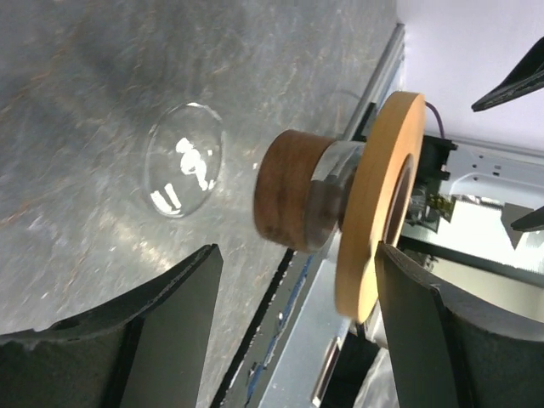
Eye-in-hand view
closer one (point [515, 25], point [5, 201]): point [5, 201]
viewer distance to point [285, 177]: 19 cm
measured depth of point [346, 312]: 17 cm
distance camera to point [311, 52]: 38 cm
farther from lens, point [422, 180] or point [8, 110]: point [422, 180]
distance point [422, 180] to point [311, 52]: 26 cm
